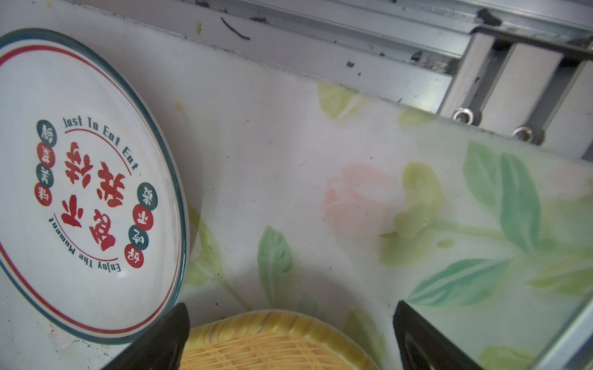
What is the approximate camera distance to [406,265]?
118 millimetres

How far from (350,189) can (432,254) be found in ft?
0.182

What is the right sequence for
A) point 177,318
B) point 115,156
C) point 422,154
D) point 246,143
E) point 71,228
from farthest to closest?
1. point 71,228
2. point 115,156
3. point 246,143
4. point 422,154
5. point 177,318

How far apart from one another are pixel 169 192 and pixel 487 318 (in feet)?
0.648

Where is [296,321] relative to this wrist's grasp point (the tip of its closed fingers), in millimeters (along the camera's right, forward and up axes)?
(2, 22, -16)

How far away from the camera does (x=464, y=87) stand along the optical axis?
10.2cm

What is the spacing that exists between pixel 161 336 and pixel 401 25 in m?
0.171

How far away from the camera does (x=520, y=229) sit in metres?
0.102

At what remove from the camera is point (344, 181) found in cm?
11.9

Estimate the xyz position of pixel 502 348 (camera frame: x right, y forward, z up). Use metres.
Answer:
(0.117, 0.114, -0.079)

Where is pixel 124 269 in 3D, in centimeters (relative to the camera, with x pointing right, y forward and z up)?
(-14.1, 17.5, -6.0)

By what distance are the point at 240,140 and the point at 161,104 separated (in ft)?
0.204

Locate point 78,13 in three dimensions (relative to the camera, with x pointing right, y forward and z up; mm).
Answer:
(-147, 144, 117)

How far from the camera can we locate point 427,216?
0.111 metres

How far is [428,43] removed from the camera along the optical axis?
0.107 m

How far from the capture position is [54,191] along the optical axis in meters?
0.178

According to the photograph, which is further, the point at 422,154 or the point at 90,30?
the point at 90,30

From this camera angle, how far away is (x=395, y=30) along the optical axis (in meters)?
0.110

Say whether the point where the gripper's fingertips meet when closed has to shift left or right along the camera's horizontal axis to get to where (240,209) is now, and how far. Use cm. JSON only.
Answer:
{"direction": "left", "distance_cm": 3.5}

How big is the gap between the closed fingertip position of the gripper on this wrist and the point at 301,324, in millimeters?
28

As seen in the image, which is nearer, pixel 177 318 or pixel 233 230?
pixel 177 318

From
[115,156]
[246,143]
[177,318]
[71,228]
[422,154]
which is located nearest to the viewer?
[177,318]

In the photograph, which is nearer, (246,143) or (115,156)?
(246,143)

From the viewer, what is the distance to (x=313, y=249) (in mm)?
131

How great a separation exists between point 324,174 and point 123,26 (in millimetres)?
161

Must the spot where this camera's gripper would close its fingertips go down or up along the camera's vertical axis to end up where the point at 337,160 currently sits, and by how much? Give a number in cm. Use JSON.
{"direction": "up", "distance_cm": 6.8}
